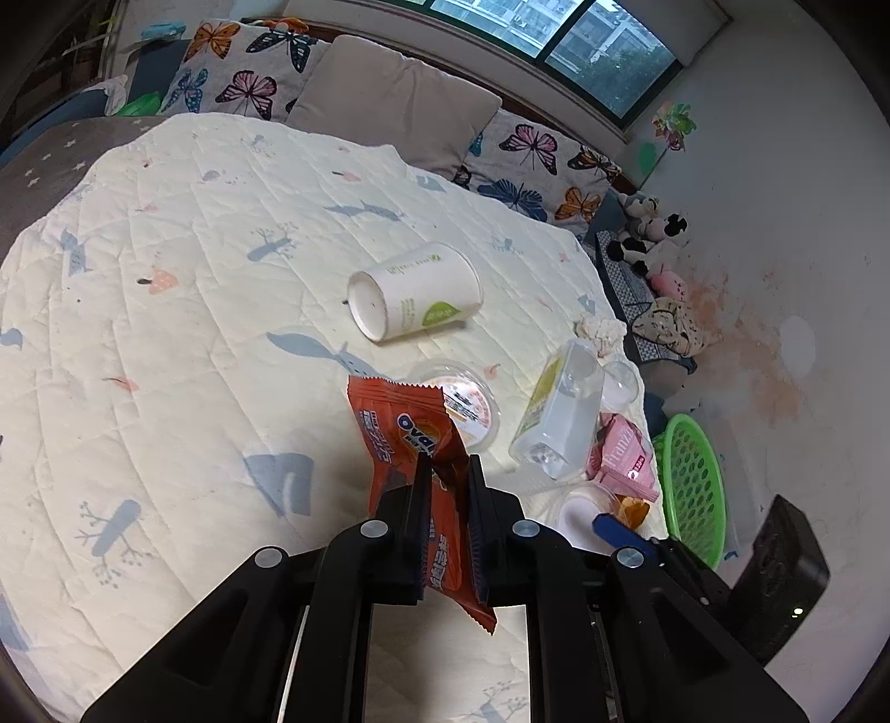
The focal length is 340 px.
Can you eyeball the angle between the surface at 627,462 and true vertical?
54 deg.
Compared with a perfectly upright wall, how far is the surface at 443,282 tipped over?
66 deg.
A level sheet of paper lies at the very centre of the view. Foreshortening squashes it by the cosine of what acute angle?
44 deg.
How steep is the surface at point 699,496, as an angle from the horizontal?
81 deg.
